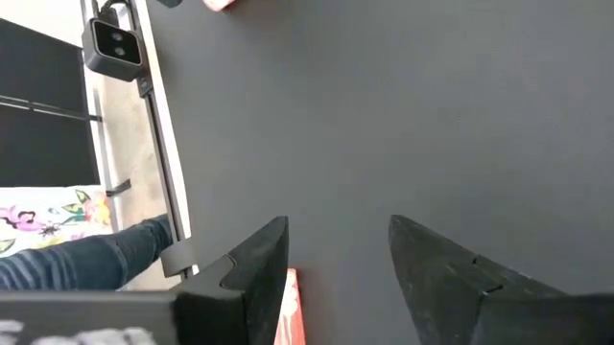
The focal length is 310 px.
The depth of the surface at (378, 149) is 19.5cm.
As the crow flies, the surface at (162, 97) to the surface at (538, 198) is 32.3cm.
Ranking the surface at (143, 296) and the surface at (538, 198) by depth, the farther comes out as the surface at (538, 198).
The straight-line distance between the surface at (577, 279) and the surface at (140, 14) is 43.5cm.
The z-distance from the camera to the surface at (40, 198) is 161.0cm.
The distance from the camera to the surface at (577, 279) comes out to 14.2cm.
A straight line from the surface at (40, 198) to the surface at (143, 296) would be 210.1cm long.
